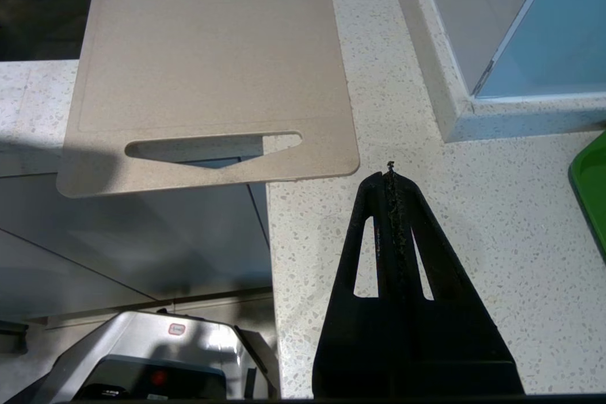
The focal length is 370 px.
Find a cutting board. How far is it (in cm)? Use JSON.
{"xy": [212, 75], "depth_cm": 35.3}
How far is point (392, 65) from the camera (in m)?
0.40
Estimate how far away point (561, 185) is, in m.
0.36
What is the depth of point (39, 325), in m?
1.12
